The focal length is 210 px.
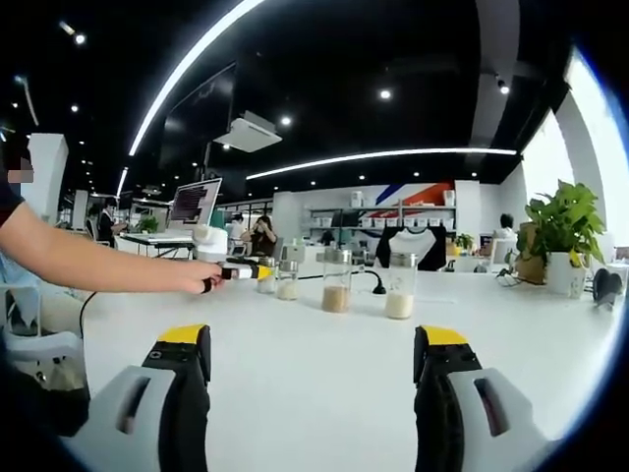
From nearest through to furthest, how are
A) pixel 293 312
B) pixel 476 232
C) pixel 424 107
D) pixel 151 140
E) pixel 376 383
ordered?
pixel 376 383 → pixel 293 312 → pixel 424 107 → pixel 151 140 → pixel 476 232

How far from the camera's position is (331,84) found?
2256 millimetres

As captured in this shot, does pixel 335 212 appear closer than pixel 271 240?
No

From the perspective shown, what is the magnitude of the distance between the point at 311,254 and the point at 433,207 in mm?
3090

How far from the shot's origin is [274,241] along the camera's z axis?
2589 millimetres

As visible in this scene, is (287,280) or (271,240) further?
(271,240)

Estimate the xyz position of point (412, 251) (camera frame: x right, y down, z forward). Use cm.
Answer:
(57.7, 9.2, 110.3)

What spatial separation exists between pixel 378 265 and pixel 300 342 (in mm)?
1059

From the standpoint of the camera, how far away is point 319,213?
18.827 ft

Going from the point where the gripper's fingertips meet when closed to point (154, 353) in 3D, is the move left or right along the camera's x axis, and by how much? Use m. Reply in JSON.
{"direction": "left", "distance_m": 0.084}

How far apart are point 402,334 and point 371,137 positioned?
3995 millimetres

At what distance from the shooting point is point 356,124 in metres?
3.195

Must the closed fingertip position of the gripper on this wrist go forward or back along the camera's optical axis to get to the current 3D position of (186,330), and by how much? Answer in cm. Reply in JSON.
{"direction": "back", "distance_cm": 3.6}

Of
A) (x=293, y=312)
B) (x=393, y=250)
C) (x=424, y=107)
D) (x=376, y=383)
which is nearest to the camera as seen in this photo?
(x=376, y=383)

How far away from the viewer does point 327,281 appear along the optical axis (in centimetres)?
39.0

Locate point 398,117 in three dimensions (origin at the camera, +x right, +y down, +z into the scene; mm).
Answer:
(1401, -1924, 2785)

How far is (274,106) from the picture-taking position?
9.155 feet

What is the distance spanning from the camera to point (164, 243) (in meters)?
0.539

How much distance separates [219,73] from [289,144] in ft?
11.939

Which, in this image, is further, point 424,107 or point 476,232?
point 476,232

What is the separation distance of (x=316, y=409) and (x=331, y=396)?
2.2 cm

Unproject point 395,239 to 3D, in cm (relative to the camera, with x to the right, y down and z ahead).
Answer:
(51.6, 2.6, 122.2)

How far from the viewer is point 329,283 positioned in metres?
0.386

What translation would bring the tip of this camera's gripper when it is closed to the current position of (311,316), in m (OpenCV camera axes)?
(-0.014, 0.090, 0.226)

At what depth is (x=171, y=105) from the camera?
2.314 meters

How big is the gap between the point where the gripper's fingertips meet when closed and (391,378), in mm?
118

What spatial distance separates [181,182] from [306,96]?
410.6cm
